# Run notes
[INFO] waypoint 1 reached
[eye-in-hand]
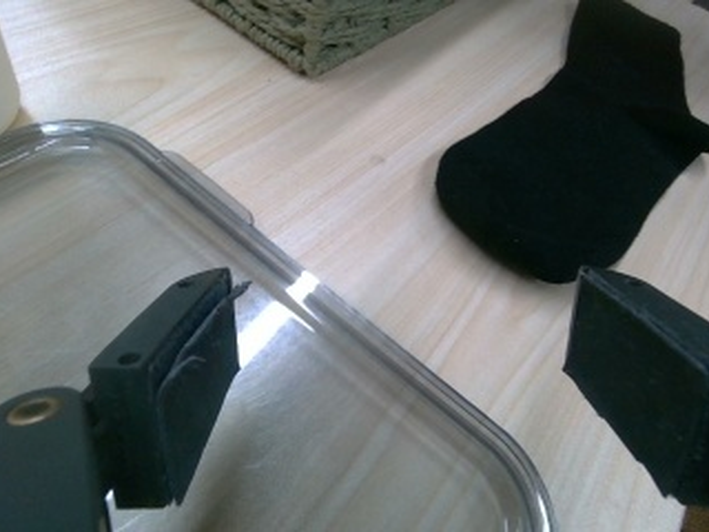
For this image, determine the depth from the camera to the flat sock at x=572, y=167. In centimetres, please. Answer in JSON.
{"result_cm": 21.7}
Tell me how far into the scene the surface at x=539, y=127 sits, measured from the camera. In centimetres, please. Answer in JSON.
{"result_cm": 22.9}
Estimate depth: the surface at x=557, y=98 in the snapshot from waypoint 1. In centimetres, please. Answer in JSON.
{"result_cm": 24.7}
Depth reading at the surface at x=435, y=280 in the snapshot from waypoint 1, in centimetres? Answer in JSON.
{"result_cm": 17.0}
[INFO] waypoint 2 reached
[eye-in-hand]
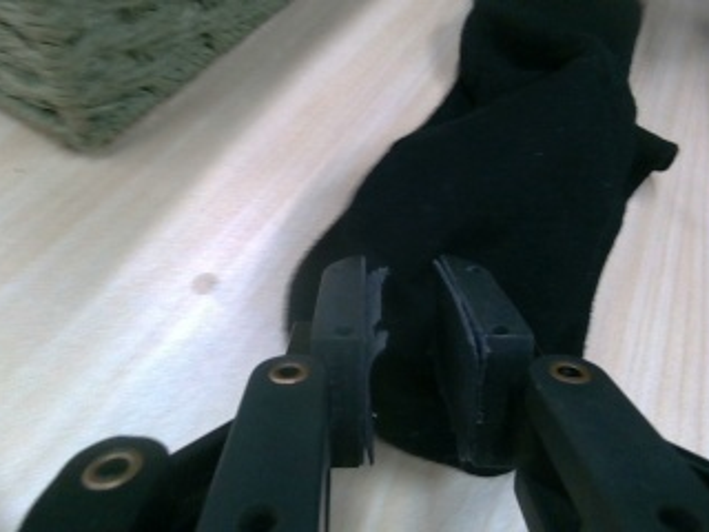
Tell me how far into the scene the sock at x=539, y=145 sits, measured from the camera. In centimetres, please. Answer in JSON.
{"result_cm": 13.5}
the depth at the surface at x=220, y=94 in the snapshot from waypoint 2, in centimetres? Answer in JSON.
{"result_cm": 16.4}
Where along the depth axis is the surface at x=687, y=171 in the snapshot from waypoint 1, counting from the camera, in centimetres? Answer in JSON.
{"result_cm": 24.4}
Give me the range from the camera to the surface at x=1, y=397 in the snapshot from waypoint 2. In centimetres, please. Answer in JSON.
{"result_cm": 10.4}
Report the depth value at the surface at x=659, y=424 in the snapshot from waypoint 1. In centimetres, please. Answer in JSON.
{"result_cm": 7.1}
